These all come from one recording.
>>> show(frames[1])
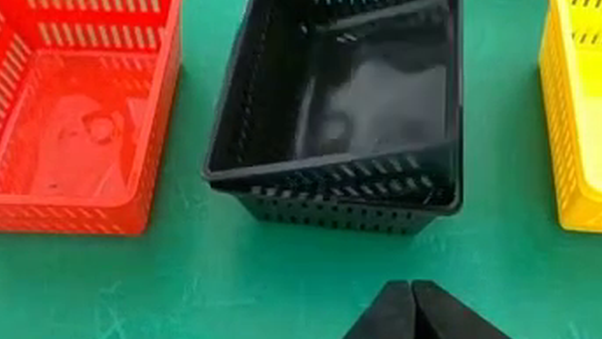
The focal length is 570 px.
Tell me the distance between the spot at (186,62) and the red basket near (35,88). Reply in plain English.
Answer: Straight-line distance, the spot at (186,62) to the red basket near (35,88): 0.087 m.
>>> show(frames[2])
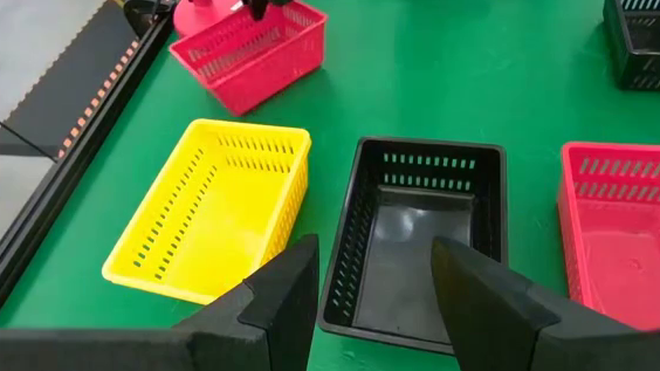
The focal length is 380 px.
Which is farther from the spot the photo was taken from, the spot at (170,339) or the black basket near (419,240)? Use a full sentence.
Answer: Between the spot at (170,339) and the black basket near (419,240), the one lying at greater depth is the black basket near (419,240).
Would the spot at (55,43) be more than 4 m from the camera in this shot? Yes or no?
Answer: no
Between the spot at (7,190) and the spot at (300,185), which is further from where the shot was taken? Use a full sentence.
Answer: In this photo, of the spot at (300,185) and the spot at (7,190), the more distant one is the spot at (7,190).
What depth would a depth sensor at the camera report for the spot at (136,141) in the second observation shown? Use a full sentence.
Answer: The spot at (136,141) in the second observation shown has a depth from the camera of 0.428 m.
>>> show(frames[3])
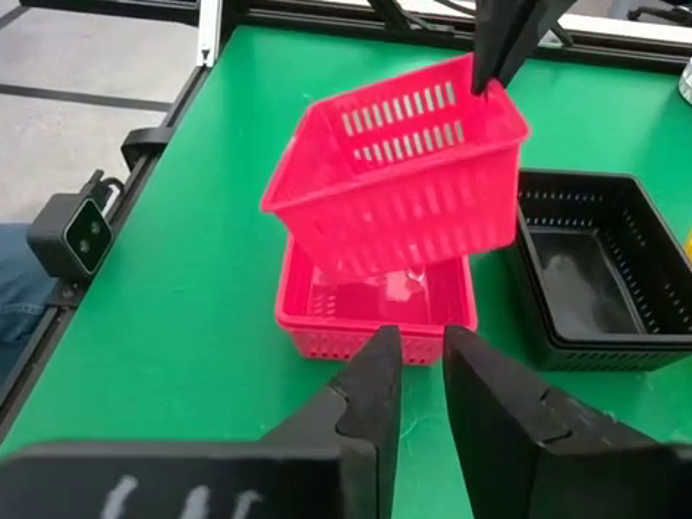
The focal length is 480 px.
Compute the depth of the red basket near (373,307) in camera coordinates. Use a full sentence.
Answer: The photo places the red basket near (373,307) at a depth of 0.336 m.
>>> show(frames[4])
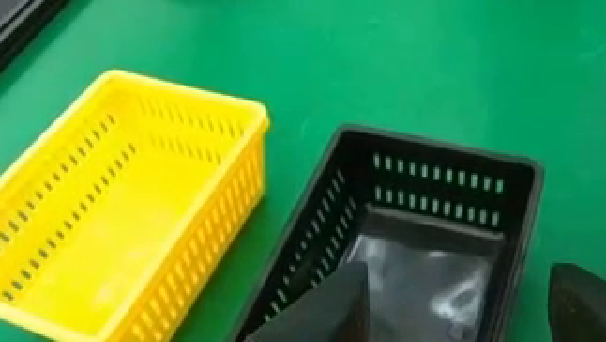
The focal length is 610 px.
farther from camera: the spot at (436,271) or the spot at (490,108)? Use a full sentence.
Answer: Of the two, the spot at (436,271) and the spot at (490,108), the farther is the spot at (490,108).
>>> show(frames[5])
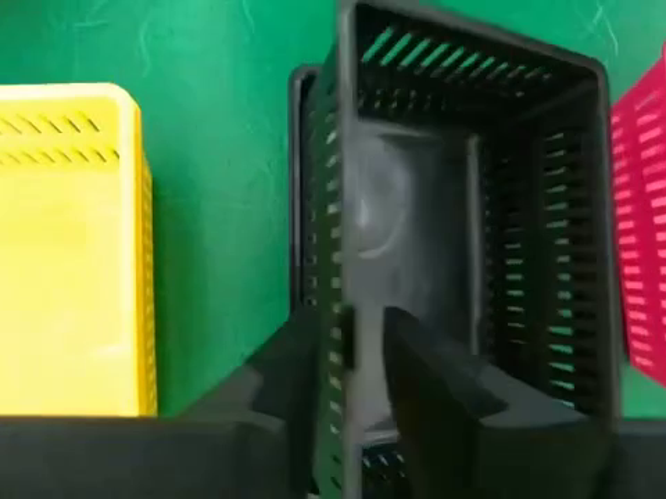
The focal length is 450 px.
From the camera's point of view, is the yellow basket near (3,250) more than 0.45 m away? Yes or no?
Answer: no
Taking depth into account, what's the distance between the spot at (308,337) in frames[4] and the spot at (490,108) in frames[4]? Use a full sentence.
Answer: From the spot at (308,337) in frames[4] to the spot at (490,108) in frames[4] it is 0.346 m.
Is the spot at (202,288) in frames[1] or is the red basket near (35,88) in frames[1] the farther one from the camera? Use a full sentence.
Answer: Depth comparison of the spot at (202,288) in frames[1] and the red basket near (35,88) in frames[1]: the farther is the red basket near (35,88) in frames[1].
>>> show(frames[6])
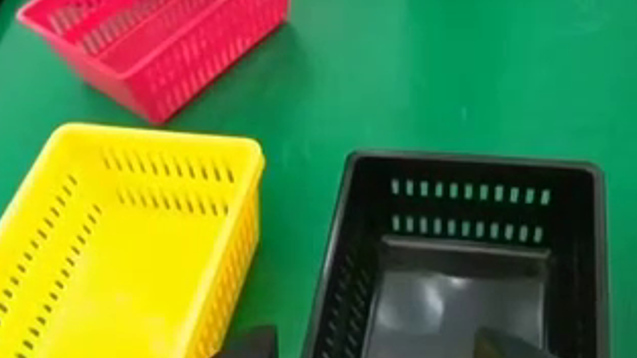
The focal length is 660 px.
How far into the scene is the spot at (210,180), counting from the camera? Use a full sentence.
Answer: The estimated depth of the spot at (210,180) from the camera is 0.330 m.
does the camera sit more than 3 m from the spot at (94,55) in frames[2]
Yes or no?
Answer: no
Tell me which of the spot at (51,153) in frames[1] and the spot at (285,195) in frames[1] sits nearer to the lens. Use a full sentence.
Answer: Comparing the spot at (51,153) in frames[1] with the spot at (285,195) in frames[1], the nearer to the camera is the spot at (285,195) in frames[1].
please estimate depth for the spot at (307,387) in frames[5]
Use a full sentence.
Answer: The range from the camera to the spot at (307,387) in frames[5] is 0.078 m.
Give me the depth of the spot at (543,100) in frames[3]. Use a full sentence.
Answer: The spot at (543,100) in frames[3] has a depth from the camera of 0.548 m.
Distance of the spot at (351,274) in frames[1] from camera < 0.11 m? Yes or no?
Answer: no
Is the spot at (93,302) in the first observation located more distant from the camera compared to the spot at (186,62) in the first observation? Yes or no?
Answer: no
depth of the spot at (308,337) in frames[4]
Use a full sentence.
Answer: The camera is separated from the spot at (308,337) in frames[4] by 0.076 m.
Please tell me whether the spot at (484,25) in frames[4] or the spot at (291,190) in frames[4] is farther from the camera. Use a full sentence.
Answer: Comparing the spot at (484,25) in frames[4] with the spot at (291,190) in frames[4], the object at greater depth is the spot at (484,25) in frames[4].
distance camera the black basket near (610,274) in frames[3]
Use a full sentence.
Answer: The black basket near (610,274) in frames[3] sits 0.362 m from the camera.
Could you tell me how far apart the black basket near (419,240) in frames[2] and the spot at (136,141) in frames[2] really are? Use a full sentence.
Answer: The straight-line distance between the black basket near (419,240) in frames[2] and the spot at (136,141) in frames[2] is 0.328 m.
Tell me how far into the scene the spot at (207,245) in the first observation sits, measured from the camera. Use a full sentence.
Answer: The distance from the camera to the spot at (207,245) in the first observation is 0.291 m.
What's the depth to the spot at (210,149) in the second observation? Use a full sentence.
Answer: The distance between the lens and the spot at (210,149) in the second observation is 0.350 m.
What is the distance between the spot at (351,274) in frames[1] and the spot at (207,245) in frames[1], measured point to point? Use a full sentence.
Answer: The Euclidean distance from the spot at (351,274) in frames[1] to the spot at (207,245) in frames[1] measures 0.074 m.
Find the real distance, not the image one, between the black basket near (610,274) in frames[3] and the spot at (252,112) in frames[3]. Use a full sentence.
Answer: The segment joining the black basket near (610,274) in frames[3] and the spot at (252,112) in frames[3] has a length of 0.372 m.
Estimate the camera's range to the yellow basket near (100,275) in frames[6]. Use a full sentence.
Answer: The yellow basket near (100,275) in frames[6] is at a depth of 0.343 m.
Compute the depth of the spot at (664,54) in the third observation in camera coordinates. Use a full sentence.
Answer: The depth of the spot at (664,54) in the third observation is 0.620 m.
